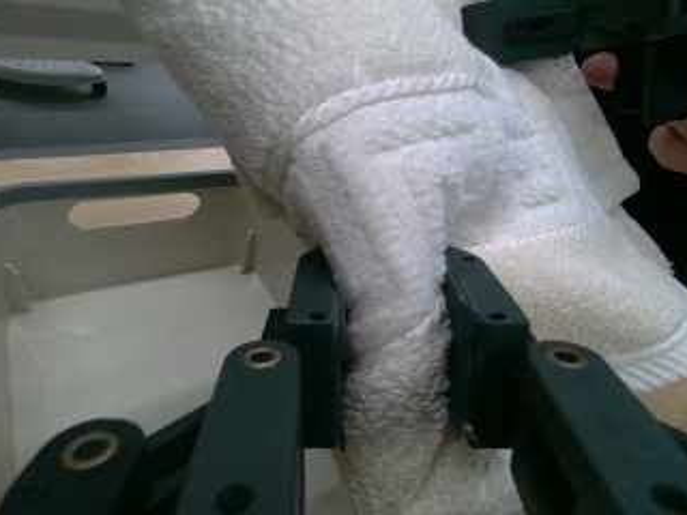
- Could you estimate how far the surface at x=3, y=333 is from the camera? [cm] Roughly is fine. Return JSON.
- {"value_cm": 28}
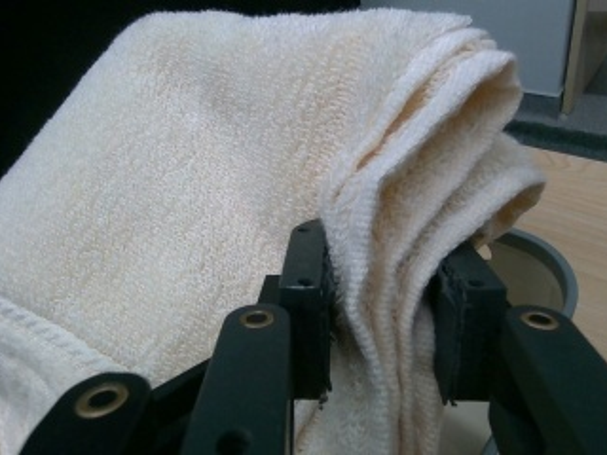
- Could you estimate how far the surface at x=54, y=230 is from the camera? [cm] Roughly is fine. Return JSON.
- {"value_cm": 11}
